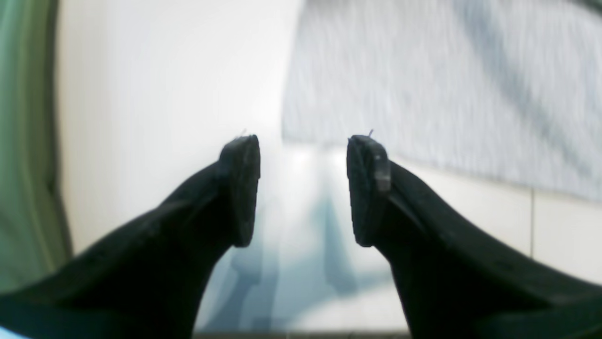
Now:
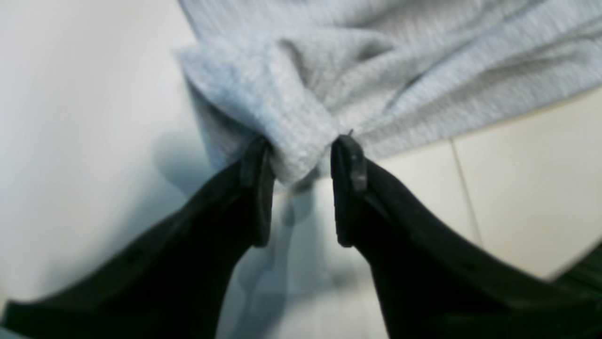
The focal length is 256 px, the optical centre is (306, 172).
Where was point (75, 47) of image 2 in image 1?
out of view
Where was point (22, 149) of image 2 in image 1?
[164, 20]
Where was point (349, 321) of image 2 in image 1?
[362, 263]
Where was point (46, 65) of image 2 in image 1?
out of view
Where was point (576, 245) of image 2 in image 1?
out of view
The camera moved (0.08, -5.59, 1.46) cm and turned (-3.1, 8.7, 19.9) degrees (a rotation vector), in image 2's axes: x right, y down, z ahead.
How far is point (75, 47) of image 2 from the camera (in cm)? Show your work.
In image 1: out of view, so can't triangulate
Estimated depth: about 13.5 cm
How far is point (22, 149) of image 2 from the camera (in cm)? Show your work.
In image 1: (164, 20)
Lens distortion: too large to triangulate
Estimated depth: about 13.4 cm
